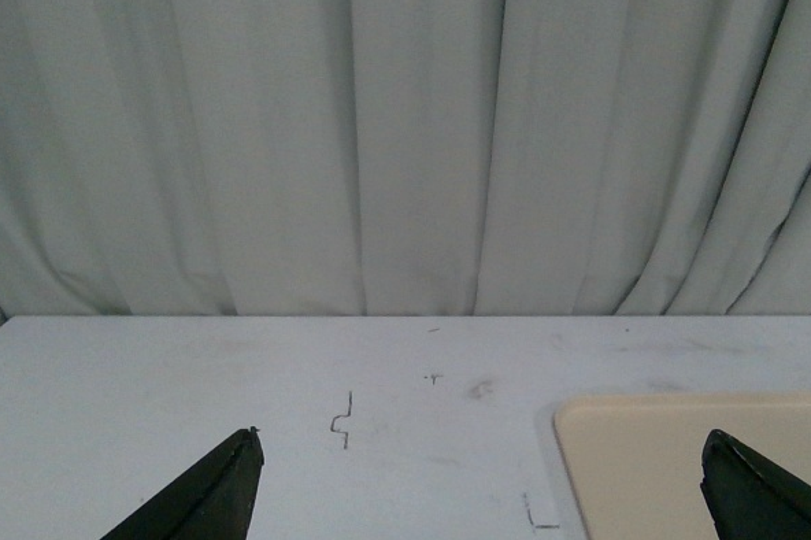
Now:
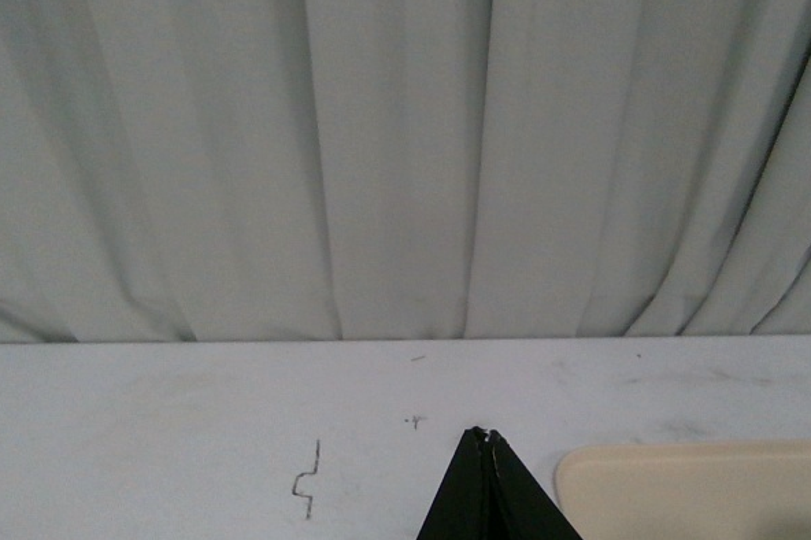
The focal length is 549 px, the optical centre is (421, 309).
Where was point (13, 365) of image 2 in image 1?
[77, 332]
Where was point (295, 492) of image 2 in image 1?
[333, 429]
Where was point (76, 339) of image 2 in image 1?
[131, 312]
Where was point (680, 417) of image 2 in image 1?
[661, 377]
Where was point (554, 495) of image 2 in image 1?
[553, 433]
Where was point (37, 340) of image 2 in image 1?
[97, 313]
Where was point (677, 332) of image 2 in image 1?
[661, 312]
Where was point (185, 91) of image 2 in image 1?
[250, 92]
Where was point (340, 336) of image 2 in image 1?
[365, 312]
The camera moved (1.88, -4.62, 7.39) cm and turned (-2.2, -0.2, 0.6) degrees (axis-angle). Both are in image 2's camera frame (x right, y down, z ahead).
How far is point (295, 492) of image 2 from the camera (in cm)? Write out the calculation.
Match in image 1: (333, 429)
Lens distortion: small
Without the rotation = (333, 429) rotated by (2.2, 0.2, -0.6) degrees = (337, 408)
Shift in y = 408 − 492 = -84 px
Pixels from centre = 408 − 309 = 99 px
Depth = (focal length × move down − pixels from centre × move ahead) ÷ shift = (549 × (-4.62) − 99 × 7.39) ÷ (-84) = (-2536.38 − 731.61) ÷ (-84) = -3267.99 ÷ (-84) = 38.9 cm
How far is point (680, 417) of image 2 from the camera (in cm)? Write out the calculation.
Match in image 1: (661, 377)
Lens distortion: small
Without the rotation = (661, 377) rotated by (2.2, 0.2, -0.6) degrees = (663, 353)
Shift in y = 353 − 417 = -64 px
Pixels from centre = 353 − 309 = 44 px
Depth = (focal length × move down − pixels from centre × move ahead) ÷ shift = (549 × (-4.62) − 44 × 7.39) ÷ (-64) = (-2536.38 − 325.16) ÷ (-64) = -2861.54 ÷ (-64) = 44.7 cm
